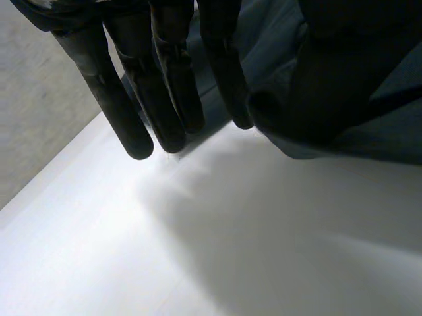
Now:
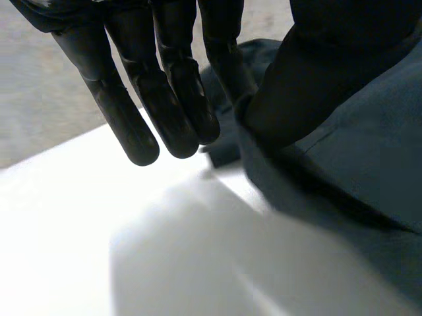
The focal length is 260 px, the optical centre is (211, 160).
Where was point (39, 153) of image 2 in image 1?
[11, 200]
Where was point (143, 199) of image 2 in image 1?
[107, 205]
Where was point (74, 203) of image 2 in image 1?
[53, 232]
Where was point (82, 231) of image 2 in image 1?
[64, 253]
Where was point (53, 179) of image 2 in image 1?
[30, 218]
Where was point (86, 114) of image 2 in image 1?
[40, 146]
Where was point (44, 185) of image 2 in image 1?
[23, 227]
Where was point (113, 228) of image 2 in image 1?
[88, 240]
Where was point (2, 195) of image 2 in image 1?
out of view
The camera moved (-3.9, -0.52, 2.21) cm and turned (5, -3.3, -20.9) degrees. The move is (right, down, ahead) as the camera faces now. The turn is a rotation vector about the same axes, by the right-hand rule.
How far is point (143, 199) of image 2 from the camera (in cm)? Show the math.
In image 1: (107, 205)
Lens distortion: small
Corrected for the turn = (107, 205) rotated by (-5, 3.3, 20.9) degrees = (109, 190)
Shift in x = 109 − 143 = -34 px
Pixels from centre = 109 − 211 = -102 px
Depth = (focal length × move right − pixels from centre × move ahead) ÷ shift = (260 × (-3.9) − (-102) × 2.21) ÷ (-34) = (-1014 − (-225.42)) ÷ (-34) = -788.58 ÷ (-34) = 23.2 cm
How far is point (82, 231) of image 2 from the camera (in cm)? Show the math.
In image 1: (64, 253)
Lens distortion: small
Corrected for the turn = (64, 253) rotated by (-5, 3.3, 20.9) degrees = (52, 219)
Shift in x = 52 − 82 = -30 px
Pixels from centre = 52 − 211 = -159 px
Depth = (focal length × move right − pixels from centre × move ahead) ÷ shift = (260 × (-3.9) − (-159) × 2.21) ÷ (-30) = (-1014 − (-351.39)) ÷ (-30) = -662.61 ÷ (-30) = 22.1 cm
